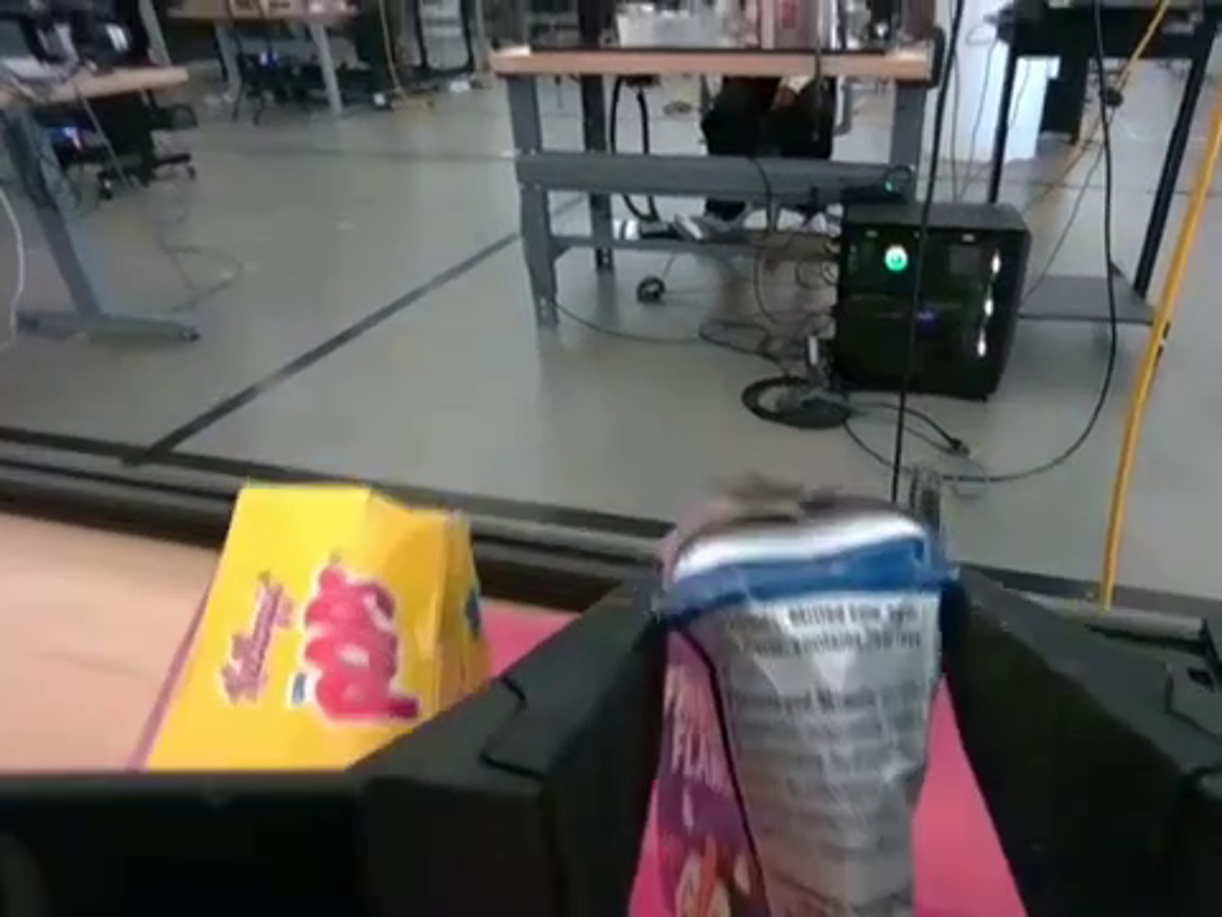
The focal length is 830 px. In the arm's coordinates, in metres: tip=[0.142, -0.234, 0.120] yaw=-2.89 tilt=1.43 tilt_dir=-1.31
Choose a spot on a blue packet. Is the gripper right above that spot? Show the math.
Blue packet: at (793, 689)
Spot straight below the gripper: (801, 603)
Error right in the picture ≈ -0.003 m
Error up in the picture ≈ -0.019 m
Picture right, in the arm's axes = (cos(yaw), sin(yaw)) = (cos(-2.89), sin(-2.89)) = (-0.969, -0.249)
Picture up, in the arm's axes = (-sin(yaw), cos(yaw)) = (0.249, -0.969)
Move = error right × picture right + error up × picture up = -0.003 × (-0.969, -0.249) + (-0.019) × (0.249, -0.969) = (-0.002, 0.019) m
New position = tip + move = (0.142, -0.234) + (-0.002, 0.019) = (0.140, -0.215) m
Distance to move = √((-0.002)² + 0.019²) = 0.019 m
Lined up (within 0.02 m)? 0.019 < 0.02, so yes
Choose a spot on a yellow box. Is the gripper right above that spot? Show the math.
Yellow box: at (322, 635)
Spot straight below the gripper: (801, 603)
Error right in the picture ≈ -0.055 m
Error up in the picture ≈ -0.017 m
Picture right, in the arm's axes = (cos(yaw), sin(yaw)) = (cos(-2.89), sin(-2.89)) = (-0.969, -0.249)
Picture up, in the arm's axes = (-sin(yaw), cos(yaw)) = (0.249, -0.969)
Move = error right × picture right + error up × picture up = -0.055 × (-0.969, -0.249) + (-0.017) × (0.249, -0.969) = (0.049, 0.030) m
New position = tip + move = (0.142, -0.234) + (0.049, 0.030) = (0.191, -0.204) m
Distance to move = √(0.049² + 0.030²) = 0.057 m
Lined up (within 0.02 m)? 0.057 ≥ 0.02, so no
